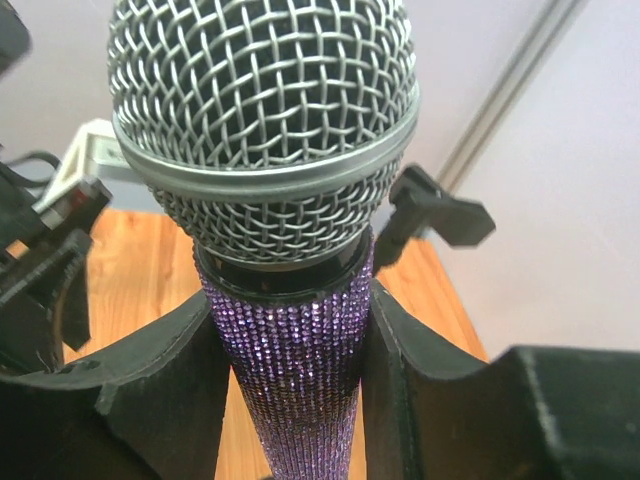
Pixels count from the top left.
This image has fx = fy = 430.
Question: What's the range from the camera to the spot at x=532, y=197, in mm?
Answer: around 581 mm

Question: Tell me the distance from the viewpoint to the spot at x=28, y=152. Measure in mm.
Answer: around 542 mm

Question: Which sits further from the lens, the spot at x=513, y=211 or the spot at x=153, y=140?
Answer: the spot at x=513, y=211

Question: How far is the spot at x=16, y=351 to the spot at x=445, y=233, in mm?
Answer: around 277 mm

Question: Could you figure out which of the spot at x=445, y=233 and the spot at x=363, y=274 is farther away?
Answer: the spot at x=445, y=233

